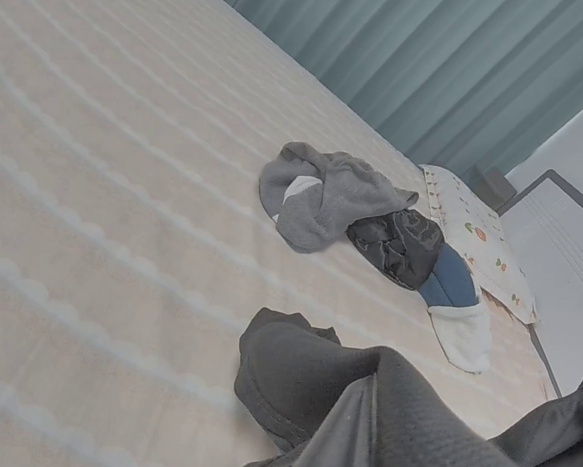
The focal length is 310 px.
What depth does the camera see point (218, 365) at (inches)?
10.6 inches.
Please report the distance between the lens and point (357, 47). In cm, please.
135.1 centimeters.
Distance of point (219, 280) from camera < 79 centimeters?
Yes.
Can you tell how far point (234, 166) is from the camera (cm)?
47.0 centimeters.
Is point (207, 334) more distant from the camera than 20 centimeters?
Yes.
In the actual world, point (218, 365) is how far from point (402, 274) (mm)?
369 millimeters.
